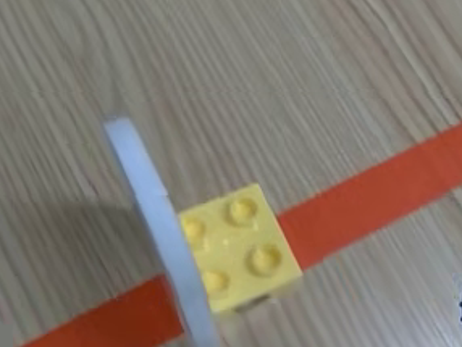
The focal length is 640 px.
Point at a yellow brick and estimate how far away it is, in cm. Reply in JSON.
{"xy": [238, 247], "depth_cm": 18.9}
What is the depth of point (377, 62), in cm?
23.3
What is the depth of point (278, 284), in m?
0.188
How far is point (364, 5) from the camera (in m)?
0.239
